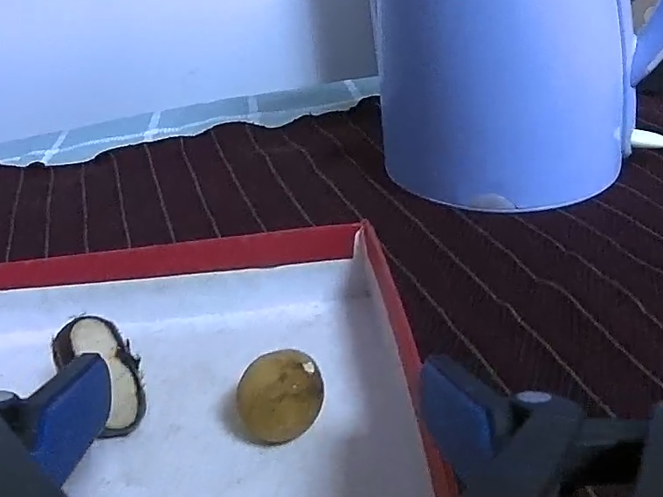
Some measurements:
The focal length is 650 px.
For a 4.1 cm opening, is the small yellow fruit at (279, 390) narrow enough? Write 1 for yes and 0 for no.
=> 1
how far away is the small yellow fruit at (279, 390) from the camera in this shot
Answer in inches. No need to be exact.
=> 8 in
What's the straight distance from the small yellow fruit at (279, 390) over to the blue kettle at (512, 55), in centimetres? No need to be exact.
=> 21 cm
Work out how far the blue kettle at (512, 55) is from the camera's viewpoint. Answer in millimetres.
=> 301 mm
